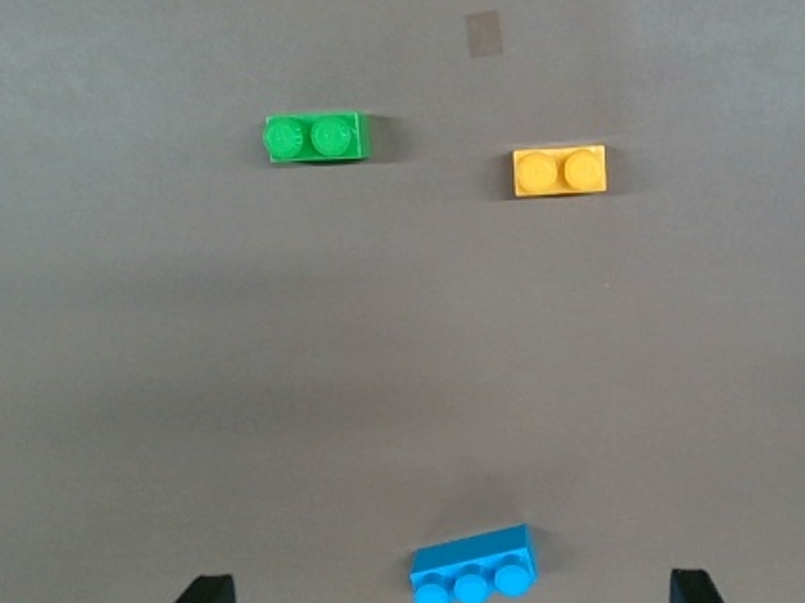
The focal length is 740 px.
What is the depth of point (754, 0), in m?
0.508
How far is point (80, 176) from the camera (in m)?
0.543
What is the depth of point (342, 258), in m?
0.552
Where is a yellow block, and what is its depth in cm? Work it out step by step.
Pixel: (545, 169)
Opposite edges: (515, 173), (605, 168)
Span in pixels = √((605 - 515)² + (173 - 168)²) = 90 px
Physical span ≈ 6.1 cm
Depth = focal length · physical span / span in pixels = 740 · 6.1 / 90 = 50.2 cm
